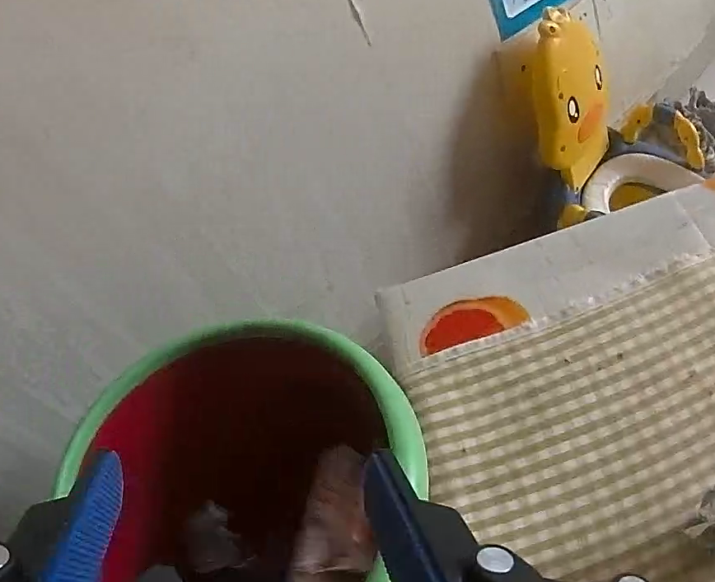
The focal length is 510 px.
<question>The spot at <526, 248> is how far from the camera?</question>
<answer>329mm</answer>
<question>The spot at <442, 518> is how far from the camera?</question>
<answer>92mm</answer>
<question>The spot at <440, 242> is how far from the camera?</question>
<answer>721mm</answer>
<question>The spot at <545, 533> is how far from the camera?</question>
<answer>220mm</answer>
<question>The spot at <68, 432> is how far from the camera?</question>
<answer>517mm</answer>
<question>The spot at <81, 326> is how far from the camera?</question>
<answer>460mm</answer>
